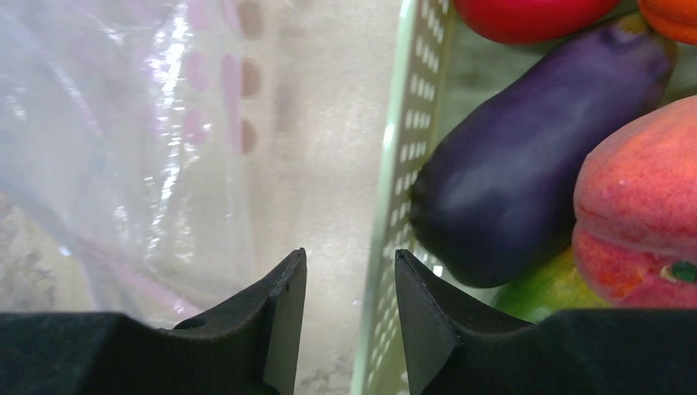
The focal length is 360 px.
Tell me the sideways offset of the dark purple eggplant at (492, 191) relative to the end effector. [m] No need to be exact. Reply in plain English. The lateral shift required before the jaws line up with the dark purple eggplant at (492, 191) is 0.06 m to the right.
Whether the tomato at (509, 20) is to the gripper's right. Yep.
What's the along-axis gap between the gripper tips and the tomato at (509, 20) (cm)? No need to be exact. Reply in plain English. The approach-axis offset between the TCP and the tomato at (509, 20) is 7 cm.
